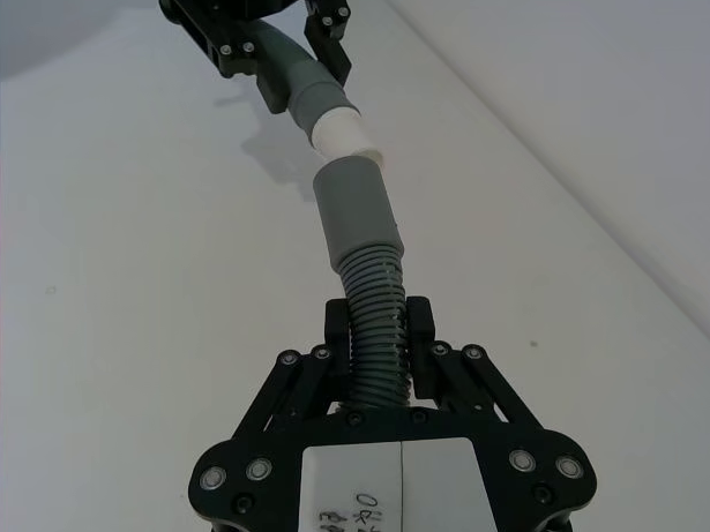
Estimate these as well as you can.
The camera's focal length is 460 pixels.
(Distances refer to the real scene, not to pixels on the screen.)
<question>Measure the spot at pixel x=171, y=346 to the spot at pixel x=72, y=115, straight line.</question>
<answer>approx. 8.9 inches</answer>
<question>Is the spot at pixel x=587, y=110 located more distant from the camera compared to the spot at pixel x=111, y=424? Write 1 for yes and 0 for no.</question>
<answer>1</answer>
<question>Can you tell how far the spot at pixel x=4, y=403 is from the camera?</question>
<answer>approx. 9.8 inches</answer>
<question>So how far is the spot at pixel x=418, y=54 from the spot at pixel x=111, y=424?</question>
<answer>approx. 18.3 inches</answer>
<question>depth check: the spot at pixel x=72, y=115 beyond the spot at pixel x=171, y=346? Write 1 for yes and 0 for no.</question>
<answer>1</answer>
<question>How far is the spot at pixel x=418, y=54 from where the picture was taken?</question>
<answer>approx. 20.1 inches</answer>
